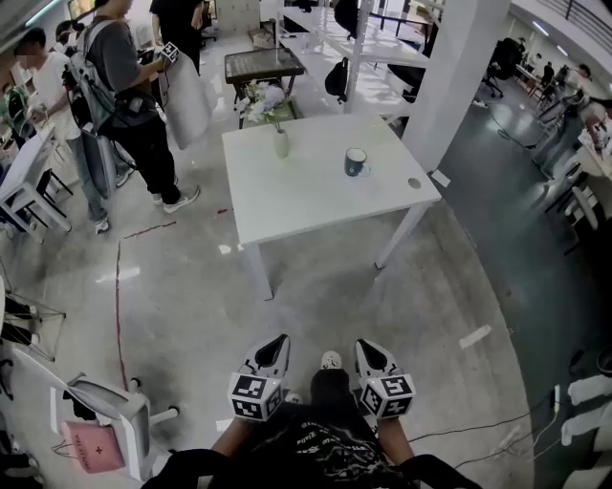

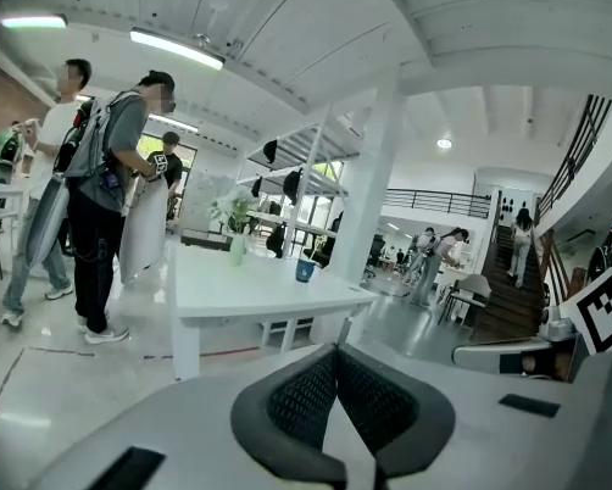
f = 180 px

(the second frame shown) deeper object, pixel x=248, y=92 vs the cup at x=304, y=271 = pixel x=248, y=92
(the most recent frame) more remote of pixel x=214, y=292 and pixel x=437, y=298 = pixel x=437, y=298
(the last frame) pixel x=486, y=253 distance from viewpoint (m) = 1.99
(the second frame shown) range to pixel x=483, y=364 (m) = 0.11
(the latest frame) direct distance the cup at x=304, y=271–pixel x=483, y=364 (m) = 0.68
